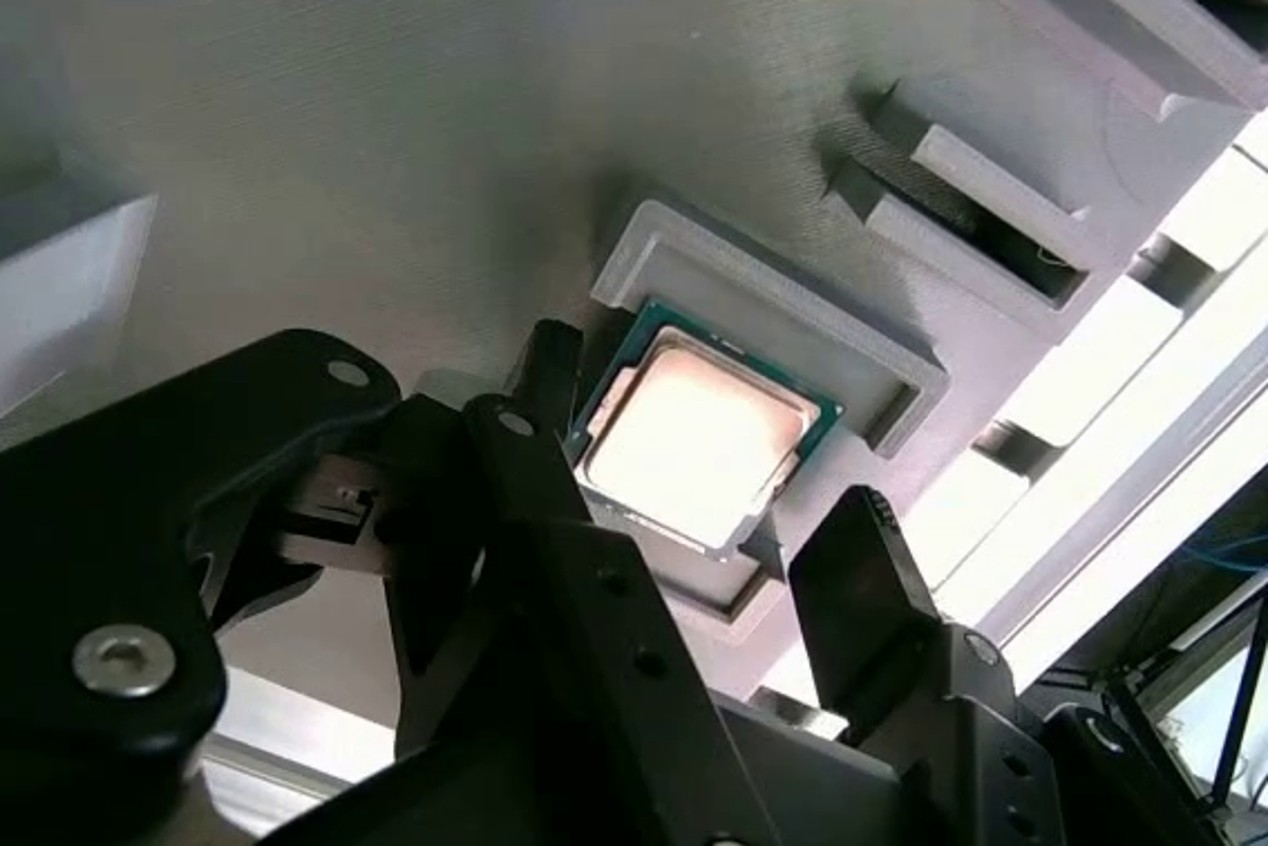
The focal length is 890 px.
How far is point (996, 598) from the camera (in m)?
0.189
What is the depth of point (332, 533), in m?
0.109
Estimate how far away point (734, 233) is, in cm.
13.9
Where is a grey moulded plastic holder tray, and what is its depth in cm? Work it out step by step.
Pixel: (674, 260)
Edge pixels: (617, 240), (929, 410)
Span in pixels = √((929 - 617)² + (410 - 240)²) = 355 px
True span ≈ 5.7 cm
Depth = focal length × true span / span in pixels = 890 × 5.7 / 355 = 14.3 cm
